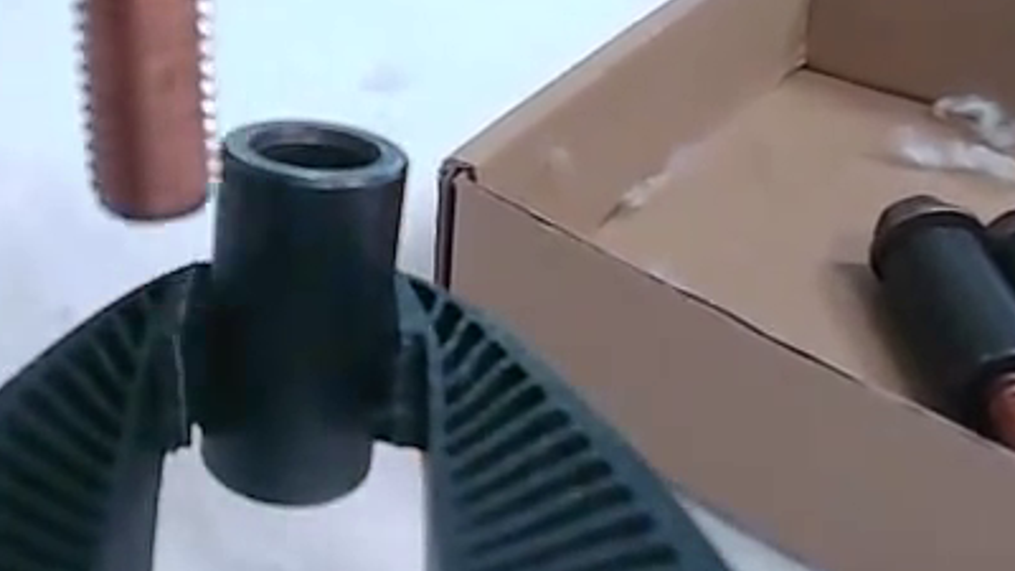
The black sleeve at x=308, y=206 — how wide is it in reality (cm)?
Close to 2.0 cm.
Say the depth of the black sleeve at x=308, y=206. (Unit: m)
Approximately 0.113 m.
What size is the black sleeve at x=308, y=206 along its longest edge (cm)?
4.2 cm.
